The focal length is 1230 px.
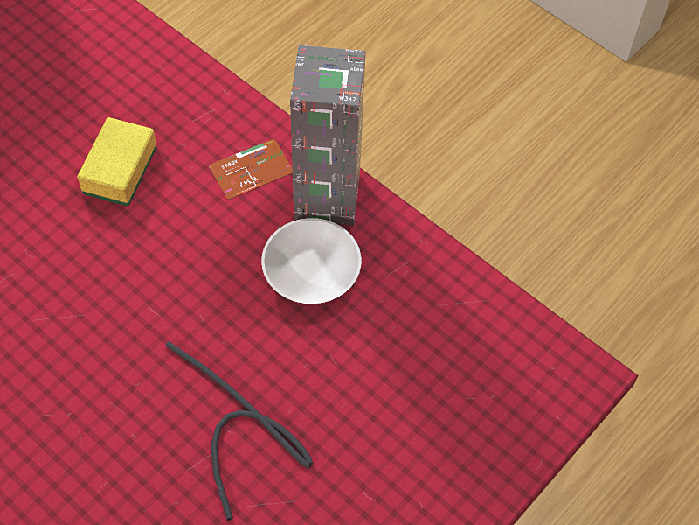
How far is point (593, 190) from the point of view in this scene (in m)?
2.55

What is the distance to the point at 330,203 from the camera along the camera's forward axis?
136.8cm

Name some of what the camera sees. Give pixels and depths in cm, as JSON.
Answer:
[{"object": "sponge", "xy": [117, 161], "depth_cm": 139.9}, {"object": "box", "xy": [327, 132], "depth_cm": 125.7}, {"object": "card", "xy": [251, 169], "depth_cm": 144.0}]

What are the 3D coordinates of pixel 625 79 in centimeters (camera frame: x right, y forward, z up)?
(60.5, 270.6, 40.2)

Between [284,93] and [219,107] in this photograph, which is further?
[284,93]

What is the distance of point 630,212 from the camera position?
8.291ft

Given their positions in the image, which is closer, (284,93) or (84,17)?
(84,17)

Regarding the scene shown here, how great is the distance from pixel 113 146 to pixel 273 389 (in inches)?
13.63

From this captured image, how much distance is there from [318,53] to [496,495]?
1.577ft

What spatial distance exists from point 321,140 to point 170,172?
245 mm

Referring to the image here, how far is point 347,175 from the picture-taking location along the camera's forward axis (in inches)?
51.93

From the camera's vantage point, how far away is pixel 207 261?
137.6cm

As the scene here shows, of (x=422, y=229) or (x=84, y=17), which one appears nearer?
(x=422, y=229)

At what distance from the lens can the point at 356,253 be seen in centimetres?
136.0

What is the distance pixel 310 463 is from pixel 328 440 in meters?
0.03

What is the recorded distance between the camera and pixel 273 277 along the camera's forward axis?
4.432 feet

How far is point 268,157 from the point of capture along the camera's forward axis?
4.752 ft

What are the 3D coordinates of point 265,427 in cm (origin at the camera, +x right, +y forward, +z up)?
(-8.7, 127.1, -17.0)
